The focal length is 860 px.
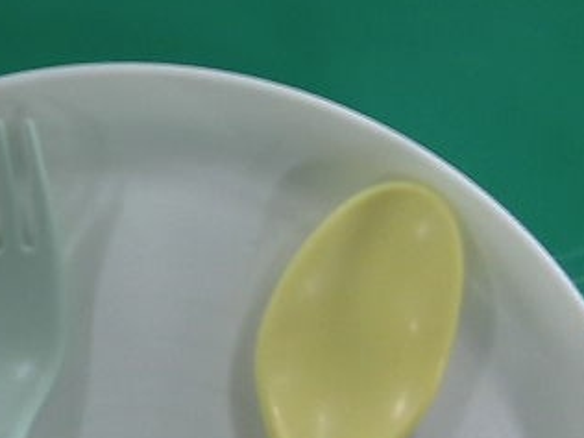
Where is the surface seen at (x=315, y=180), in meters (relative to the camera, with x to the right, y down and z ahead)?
(0.004, -0.007, 0.157)

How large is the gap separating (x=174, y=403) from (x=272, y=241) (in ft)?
0.118

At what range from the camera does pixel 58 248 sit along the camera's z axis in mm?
155

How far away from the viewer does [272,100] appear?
0.146 m

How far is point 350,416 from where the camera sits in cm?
15.8

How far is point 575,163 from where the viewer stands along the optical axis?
167mm

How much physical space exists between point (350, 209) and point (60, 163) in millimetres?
53

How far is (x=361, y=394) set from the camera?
6.24 inches

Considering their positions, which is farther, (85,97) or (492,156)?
(492,156)

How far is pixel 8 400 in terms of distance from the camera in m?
0.155

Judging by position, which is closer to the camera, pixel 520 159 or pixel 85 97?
pixel 85 97

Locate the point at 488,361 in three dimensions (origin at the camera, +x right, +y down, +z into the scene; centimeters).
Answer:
(3.6, 2.6, 16.5)

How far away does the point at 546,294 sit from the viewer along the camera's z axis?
0.155 meters

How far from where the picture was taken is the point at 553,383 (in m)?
0.160

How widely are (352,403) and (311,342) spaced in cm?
1.3

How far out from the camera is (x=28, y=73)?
0.142 metres

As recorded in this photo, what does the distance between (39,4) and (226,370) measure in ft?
0.252

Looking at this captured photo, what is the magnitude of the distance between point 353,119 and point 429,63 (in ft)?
0.081

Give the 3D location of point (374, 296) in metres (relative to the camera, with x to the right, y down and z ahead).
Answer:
(0.015, 0.014, 0.157)

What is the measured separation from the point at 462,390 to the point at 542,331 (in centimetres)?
1.9
